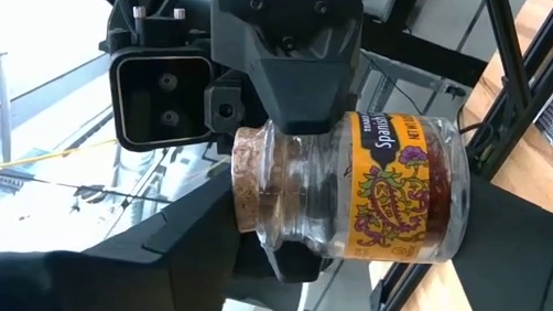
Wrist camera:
(1) Which way does the cork lid slide in the picture if it's pulled away from the cork-topped jar, left or right?
Solution: Left.
(2) Camera's view: is leftward or rightward the way to push the cork lid so it ends up touching the cork-topped jar?
Solution: Rightward.
